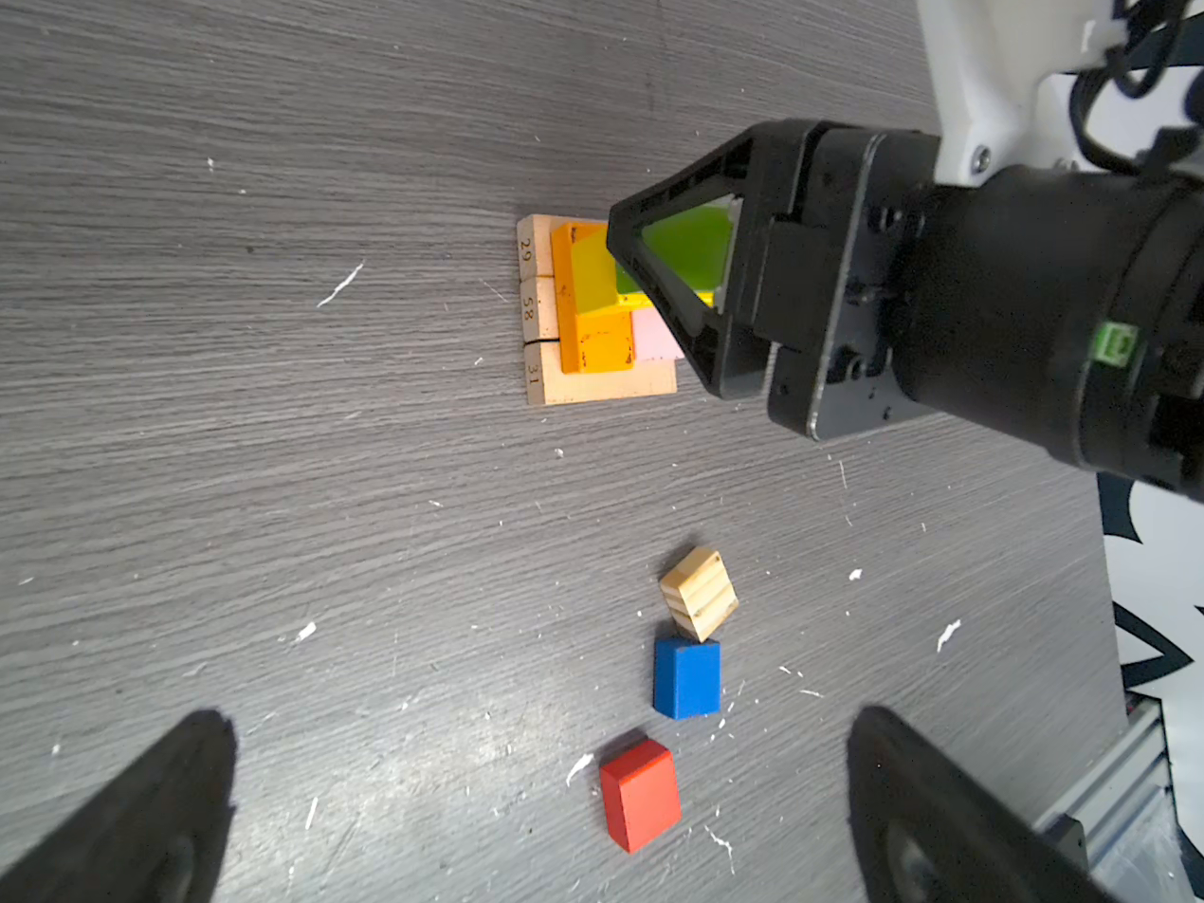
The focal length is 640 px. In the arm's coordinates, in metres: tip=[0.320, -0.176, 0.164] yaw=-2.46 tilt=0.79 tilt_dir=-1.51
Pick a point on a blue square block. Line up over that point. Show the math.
Blue square block: at (690, 677)
Going straight down, the gripper lands at: (302, 600)
Offset right in the image ~ 0.172 m
Offset up in the image ~ -0.044 m
Image right, in the arm's axes = (cos(yaw), sin(yaw)) = (cos(-2.46), sin(-2.46)) = (-0.777, -0.630)
Image up, in the arm's axes = (-sin(yaw), cos(yaw)) = (0.630, -0.777)
Move = offset right * image right + offset up * image up = 0.172 * (-0.777, -0.630) + (-0.044) * (0.630, -0.777) = (-0.161, -0.074) m
Goal = tip + move = (0.320, -0.176) + (-0.161, -0.074) = (0.159, -0.250) m
Distance to move = sqrt((-0.161)**2 + (-0.074)**2) = 0.177 m
Lined up before moving (within 0.02 m)? 0.177 >= 0.02, so no
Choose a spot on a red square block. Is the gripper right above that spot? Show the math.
Red square block: at (639, 787)
Going straight down, the gripper lands at: (302, 600)
Offset right in the image ~ 0.142 m
Offset up in the image ~ -0.083 m
Image right, in the arm's axes = (cos(yaw), sin(yaw)) = (cos(-2.46), sin(-2.46)) = (-0.777, -0.630)
Image up, in the arm's axes = (-sin(yaw), cos(yaw)) = (0.630, -0.777)
Move = offset right * image right + offset up * image up = 0.142 * (-0.777, -0.630) + (-0.083) * (0.630, -0.777) = (-0.163, -0.025) m
Goal = tip + move = (0.320, -0.176) + (-0.163, -0.025) = (0.157, -0.201) m
Distance to move = sqrt((-0.163)**2 + (-0.025)**2) = 0.165 m
Lined up (within 0.02 m)? 0.165 >= 0.02, so no
